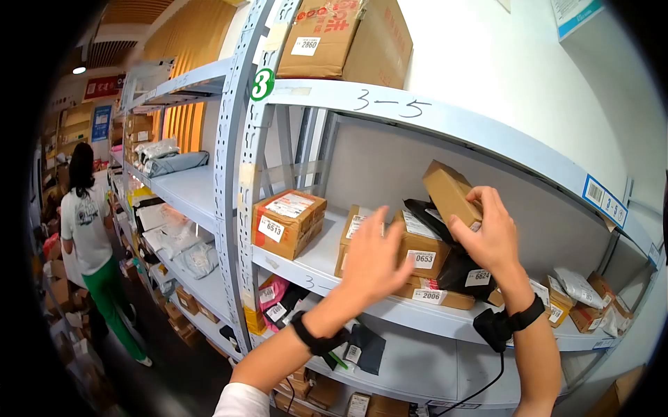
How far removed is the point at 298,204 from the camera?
1.565 feet

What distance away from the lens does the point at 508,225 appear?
23.9cm

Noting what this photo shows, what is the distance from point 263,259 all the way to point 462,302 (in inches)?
17.70

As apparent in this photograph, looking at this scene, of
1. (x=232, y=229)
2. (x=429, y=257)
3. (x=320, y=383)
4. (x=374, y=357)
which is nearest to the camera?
(x=429, y=257)

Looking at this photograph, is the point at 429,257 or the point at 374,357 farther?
the point at 374,357

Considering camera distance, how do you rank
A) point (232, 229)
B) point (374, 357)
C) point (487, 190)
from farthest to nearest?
point (374, 357)
point (232, 229)
point (487, 190)

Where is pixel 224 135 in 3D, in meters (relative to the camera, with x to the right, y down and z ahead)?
(-0.297, -0.187, 0.395)

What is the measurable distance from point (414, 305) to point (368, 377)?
35.6 cm

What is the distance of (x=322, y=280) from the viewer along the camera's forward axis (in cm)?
41.9

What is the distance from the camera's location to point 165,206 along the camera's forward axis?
1.093m

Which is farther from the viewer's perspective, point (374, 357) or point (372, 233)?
point (374, 357)

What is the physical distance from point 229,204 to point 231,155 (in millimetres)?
123

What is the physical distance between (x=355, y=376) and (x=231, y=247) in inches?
20.76

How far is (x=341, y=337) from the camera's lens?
1.031 ft

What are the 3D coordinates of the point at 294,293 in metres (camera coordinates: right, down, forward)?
(-0.195, 0.239, 0.628)

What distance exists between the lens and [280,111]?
1.422 feet

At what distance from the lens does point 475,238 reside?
9.82 inches

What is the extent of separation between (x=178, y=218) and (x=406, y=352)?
1596 mm

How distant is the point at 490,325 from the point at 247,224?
1.641ft

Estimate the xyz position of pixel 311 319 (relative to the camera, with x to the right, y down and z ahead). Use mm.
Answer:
(-62, 141, 268)

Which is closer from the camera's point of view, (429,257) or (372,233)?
(372,233)

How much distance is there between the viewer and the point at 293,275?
0.440 metres

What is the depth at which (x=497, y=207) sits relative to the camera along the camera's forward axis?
244 mm
